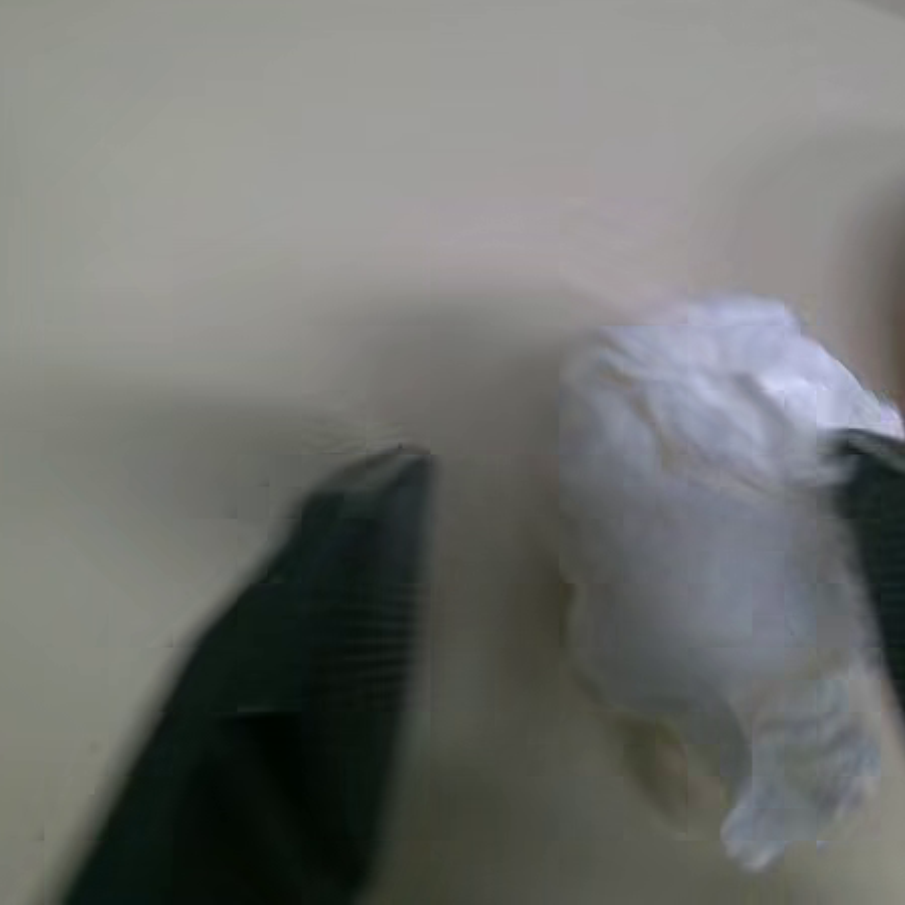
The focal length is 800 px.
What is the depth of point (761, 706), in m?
0.090
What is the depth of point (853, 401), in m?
0.108
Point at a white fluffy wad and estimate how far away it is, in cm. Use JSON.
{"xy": [716, 624], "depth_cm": 9.2}
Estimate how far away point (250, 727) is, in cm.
6.1
